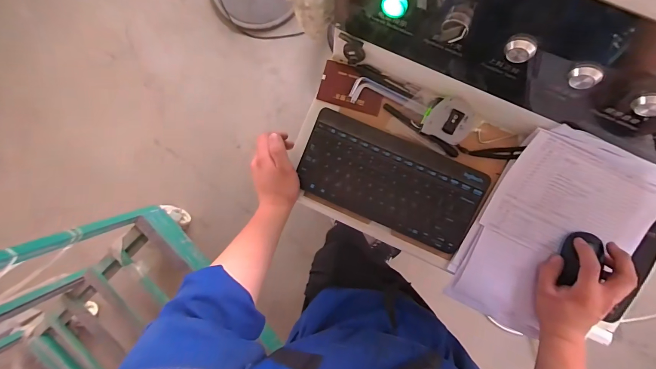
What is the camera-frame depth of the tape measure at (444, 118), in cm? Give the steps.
Edge pixels: (420, 122), (475, 122)
Real size parallel to the image plane ≈ 8.1 cm
Size in the image = 475 - 420 = 55 px
Focal length ≈ 320 px
Distance = focal length · real size / size in the image = 320 · 8.1 / 55 = 47.1 cm
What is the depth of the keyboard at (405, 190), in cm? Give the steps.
Edge pixels: (306, 143), (475, 216)
Real size parallel to the image plane ≈ 29.3 cm
Size in the image = √((475 - 306)² + (216 - 143)²) = 184 px
Distance = focal length · real size / size in the image = 320 · 29.3 / 184 = 51.0 cm
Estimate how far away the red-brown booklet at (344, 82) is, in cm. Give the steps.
Edge pixels: (322, 79), (383, 97)
Real size parallel to the image plane ≈ 10.3 cm
Size in the image = √((383 - 322)² + (97 - 79)²) = 64 px
Distance = focal length · real size / size in the image = 320 · 10.3 / 64 = 51.5 cm
